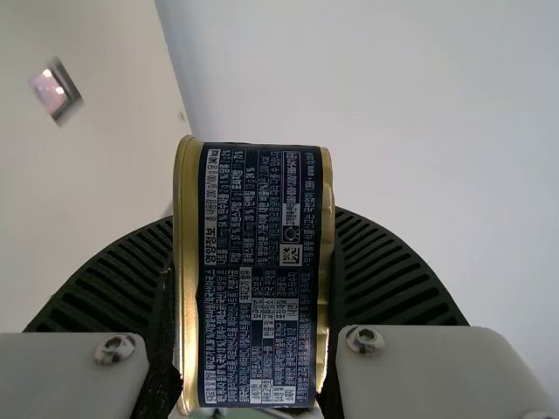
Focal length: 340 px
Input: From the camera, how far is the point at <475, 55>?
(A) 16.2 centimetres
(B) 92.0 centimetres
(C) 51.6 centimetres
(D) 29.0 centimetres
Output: C
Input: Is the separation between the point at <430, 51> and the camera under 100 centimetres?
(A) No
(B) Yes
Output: B
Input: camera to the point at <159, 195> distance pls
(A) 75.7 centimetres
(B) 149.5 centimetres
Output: A
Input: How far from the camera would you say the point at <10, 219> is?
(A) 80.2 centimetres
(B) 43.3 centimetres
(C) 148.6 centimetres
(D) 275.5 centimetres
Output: B
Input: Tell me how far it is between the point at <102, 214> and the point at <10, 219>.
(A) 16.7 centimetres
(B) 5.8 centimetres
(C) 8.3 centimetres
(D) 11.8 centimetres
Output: A
